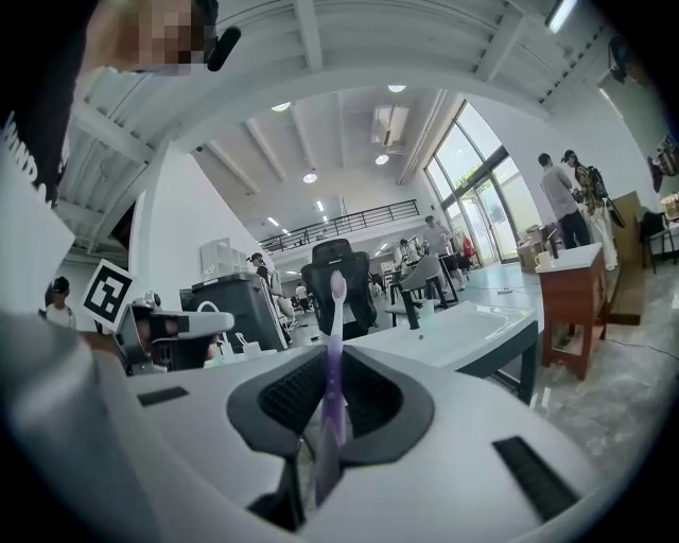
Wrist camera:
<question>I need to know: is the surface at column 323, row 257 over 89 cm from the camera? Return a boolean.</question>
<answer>True</answer>
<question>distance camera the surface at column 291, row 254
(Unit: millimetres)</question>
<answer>The camera is 6091 mm from the surface at column 291, row 254.</answer>
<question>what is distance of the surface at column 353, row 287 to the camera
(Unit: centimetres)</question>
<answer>Its depth is about 123.9 cm.</answer>
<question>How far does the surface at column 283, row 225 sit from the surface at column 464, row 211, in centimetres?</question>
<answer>Around 660.0 cm, point to point.</answer>
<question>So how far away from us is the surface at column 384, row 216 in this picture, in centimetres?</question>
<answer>Approximately 603.1 cm.</answer>
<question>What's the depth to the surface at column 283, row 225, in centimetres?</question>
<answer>The camera is 639.1 cm from the surface at column 283, row 225.</answer>
